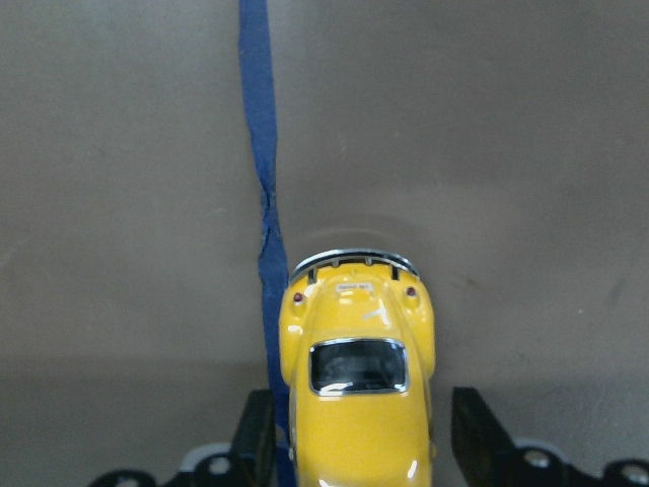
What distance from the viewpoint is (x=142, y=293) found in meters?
0.161

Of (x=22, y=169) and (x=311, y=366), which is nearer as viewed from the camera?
(x=311, y=366)

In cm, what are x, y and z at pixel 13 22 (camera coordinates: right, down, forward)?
(-10.0, -6.9, 14.7)

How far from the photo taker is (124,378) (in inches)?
6.59

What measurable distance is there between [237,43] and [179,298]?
0.281ft

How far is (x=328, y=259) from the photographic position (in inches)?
6.09

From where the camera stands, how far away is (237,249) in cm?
15.7

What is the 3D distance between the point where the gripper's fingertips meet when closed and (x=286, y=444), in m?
0.031

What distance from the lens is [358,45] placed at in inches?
5.65

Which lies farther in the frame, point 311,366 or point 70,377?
point 70,377

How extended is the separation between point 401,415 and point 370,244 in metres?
0.055

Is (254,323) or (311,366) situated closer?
(311,366)

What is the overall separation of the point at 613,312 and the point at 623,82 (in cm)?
7.3

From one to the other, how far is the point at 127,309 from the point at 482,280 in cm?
12.1

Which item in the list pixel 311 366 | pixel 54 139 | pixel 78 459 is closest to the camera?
pixel 311 366

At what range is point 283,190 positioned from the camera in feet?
0.501

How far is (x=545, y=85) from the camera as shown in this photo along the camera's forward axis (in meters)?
0.143

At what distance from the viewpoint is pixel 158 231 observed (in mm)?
157

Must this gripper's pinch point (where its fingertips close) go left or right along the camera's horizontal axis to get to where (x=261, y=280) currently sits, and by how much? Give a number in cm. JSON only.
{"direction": "left", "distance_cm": 3.4}

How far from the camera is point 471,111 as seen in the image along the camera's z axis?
0.145 m

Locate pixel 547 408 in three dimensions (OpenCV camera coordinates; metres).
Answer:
(0.075, 0.058, 0.162)

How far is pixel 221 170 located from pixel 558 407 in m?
0.140

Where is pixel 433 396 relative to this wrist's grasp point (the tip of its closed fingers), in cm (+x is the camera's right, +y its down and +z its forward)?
(2.5, -0.5, 0.4)

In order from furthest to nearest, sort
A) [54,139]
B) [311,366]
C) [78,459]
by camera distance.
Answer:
[78,459], [54,139], [311,366]

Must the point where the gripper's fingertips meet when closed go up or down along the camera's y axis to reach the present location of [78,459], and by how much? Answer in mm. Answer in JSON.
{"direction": "down", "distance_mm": 22}

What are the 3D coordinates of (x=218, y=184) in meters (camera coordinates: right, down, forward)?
(-0.037, -0.018, 0.153)

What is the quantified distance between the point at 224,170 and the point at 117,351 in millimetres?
75
